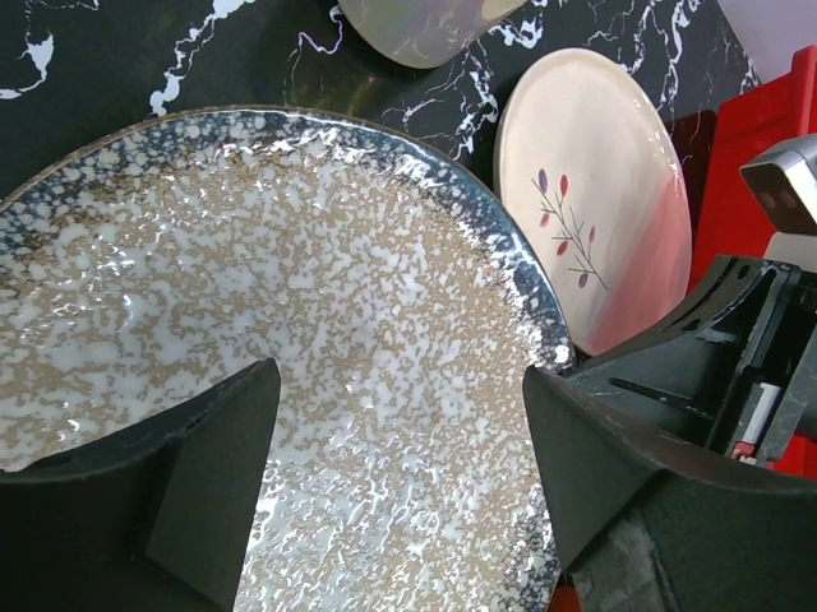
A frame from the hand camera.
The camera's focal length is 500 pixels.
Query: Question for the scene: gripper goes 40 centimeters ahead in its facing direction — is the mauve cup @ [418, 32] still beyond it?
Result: no
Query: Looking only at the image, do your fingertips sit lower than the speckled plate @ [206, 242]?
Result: yes
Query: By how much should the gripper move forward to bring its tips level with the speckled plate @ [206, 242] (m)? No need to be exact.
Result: 0.05 meters
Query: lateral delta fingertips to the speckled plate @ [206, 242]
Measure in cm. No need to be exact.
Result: left 7 centimeters
